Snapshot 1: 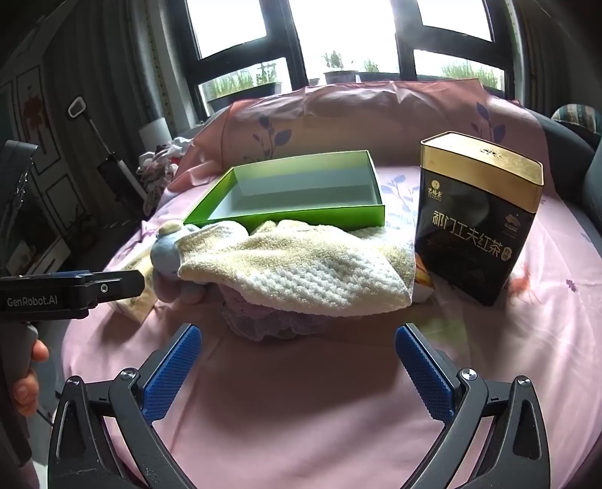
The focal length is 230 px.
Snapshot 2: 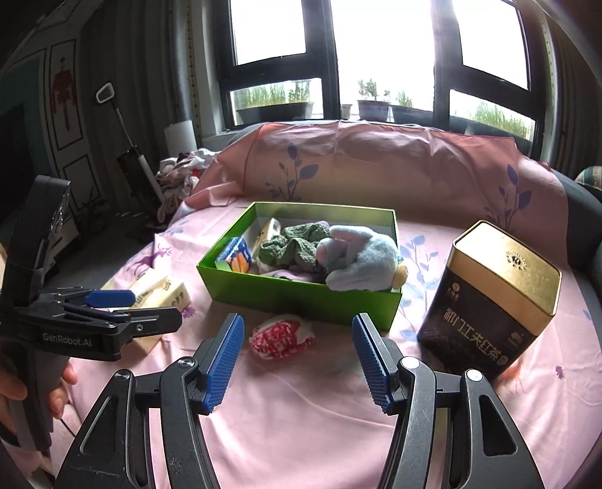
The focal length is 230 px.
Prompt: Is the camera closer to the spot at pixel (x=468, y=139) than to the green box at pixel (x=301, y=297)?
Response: no

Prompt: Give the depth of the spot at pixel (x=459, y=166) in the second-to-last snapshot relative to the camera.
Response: Depth: 15.2 centimeters.

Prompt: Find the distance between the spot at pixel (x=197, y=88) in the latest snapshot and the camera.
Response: Around 100.6 centimeters.

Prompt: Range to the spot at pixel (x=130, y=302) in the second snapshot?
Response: That's 19.8 centimeters.

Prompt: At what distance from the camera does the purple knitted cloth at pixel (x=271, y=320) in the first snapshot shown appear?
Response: The purple knitted cloth at pixel (x=271, y=320) in the first snapshot shown sits about 17.9 centimeters away.

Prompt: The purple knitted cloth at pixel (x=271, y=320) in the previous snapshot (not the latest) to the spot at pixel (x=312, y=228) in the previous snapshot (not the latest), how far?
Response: It comes to 8.5 centimeters.

